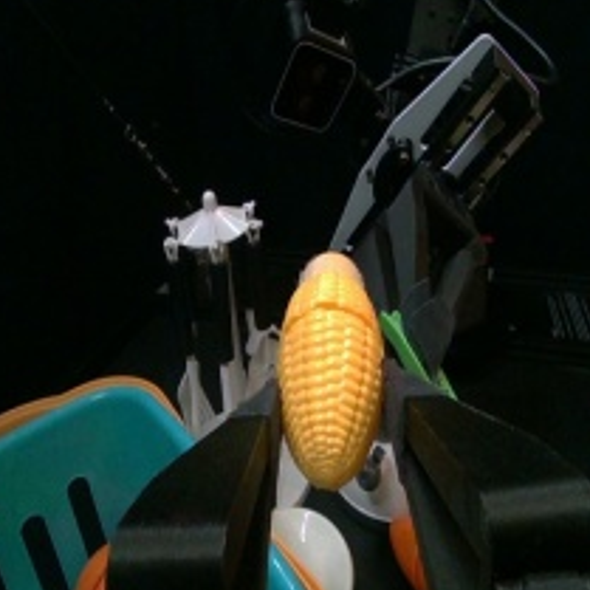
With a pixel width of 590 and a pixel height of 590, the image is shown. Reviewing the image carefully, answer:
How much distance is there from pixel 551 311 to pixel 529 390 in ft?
0.492

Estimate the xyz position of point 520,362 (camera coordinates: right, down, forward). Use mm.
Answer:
(263, 59, 495)

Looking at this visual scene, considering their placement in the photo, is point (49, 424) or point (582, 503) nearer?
point (582, 503)

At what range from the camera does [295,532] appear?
0.347 m

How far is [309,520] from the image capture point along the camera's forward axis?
352mm

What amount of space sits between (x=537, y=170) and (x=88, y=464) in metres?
0.677

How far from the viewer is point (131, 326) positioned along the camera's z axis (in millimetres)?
632

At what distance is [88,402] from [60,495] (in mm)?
50

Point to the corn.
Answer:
(337, 371)

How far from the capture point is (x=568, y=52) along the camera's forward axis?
0.614 metres

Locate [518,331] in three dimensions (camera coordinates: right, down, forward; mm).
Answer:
(274, 34, 525)

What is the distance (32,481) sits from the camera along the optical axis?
28.3 centimetres

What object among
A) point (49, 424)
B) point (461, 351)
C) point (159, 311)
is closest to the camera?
point (49, 424)

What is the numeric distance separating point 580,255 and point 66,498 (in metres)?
0.756

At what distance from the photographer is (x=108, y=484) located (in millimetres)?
308

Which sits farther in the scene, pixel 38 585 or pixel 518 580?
pixel 38 585

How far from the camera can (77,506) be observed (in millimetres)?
303

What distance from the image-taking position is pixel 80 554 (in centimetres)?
30.7
